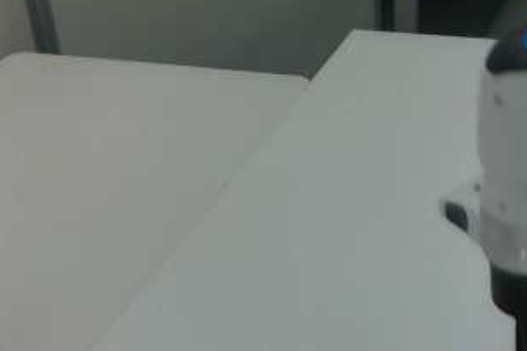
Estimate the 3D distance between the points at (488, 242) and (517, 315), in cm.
7.1
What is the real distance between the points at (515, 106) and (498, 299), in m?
0.190
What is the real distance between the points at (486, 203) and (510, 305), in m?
0.097
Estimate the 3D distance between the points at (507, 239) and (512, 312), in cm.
7.9
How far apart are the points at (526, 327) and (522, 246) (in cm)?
8.8
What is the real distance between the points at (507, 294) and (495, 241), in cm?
5.5
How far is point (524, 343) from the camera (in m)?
0.872
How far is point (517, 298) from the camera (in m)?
0.851
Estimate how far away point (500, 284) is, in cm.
85.8
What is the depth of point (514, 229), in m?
0.799
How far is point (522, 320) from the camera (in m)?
0.863
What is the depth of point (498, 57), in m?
0.744
